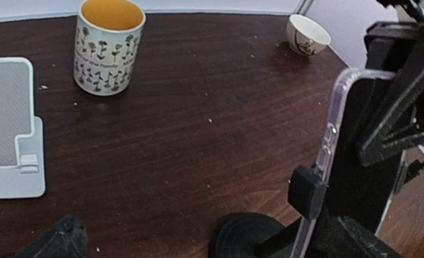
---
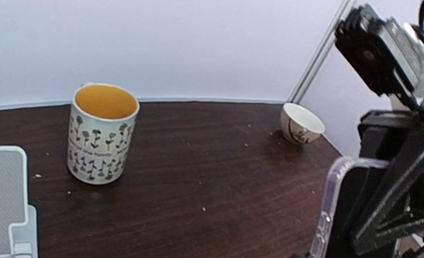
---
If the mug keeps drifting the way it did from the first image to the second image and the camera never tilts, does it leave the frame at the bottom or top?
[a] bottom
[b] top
[a]
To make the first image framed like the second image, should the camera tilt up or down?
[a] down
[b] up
[b]
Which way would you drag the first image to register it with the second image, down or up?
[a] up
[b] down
[b]
